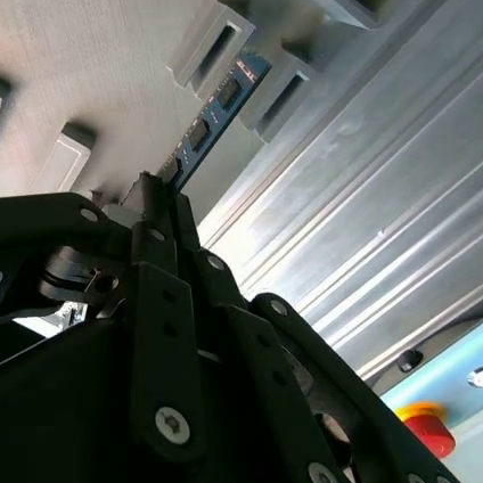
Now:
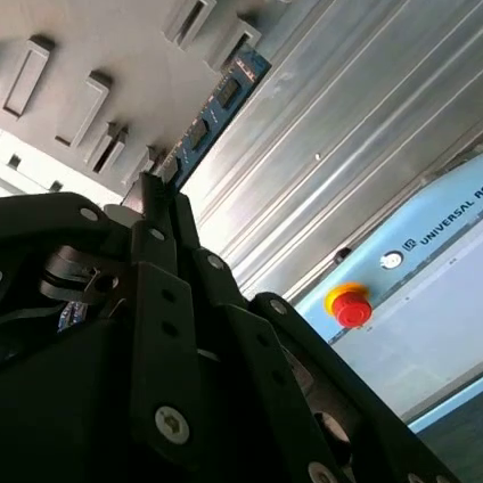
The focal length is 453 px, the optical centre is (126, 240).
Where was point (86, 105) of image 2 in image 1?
[59, 170]
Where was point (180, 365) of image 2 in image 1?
on the gripper
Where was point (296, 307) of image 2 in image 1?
hidden
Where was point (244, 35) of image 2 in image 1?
[296, 79]
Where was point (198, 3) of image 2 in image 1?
[227, 30]
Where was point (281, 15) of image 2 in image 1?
[346, 43]
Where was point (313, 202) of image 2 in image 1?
[373, 290]
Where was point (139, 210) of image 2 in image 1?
moved
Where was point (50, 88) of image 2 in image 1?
[8, 145]
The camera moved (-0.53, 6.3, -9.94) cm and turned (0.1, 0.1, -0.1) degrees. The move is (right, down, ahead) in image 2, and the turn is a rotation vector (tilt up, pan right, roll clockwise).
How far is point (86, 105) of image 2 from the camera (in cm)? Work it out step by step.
Same point in image 1: (59, 170)
Lens distortion: small
With the camera's turn undone = (59, 170) rotated by (-0.1, -0.1, 0.1) degrees = (58, 171)
Parallax in y = 171 - 105 = 66 px
Pixels from centre = 171 - 240 = -69 px
Depth = (focal length * move down - pixels from centre * move ahead) / parallax = (453 * 6.3 - (-69) * (-9.94)) / 66 = (2853.9 - 685.86) / 66 = 2168.04 / 66 = 32.8 cm
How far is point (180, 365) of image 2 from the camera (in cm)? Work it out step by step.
Same point in image 1: it moves with the camera, so can't triangulate
Estimated depth ~ 8.0 cm
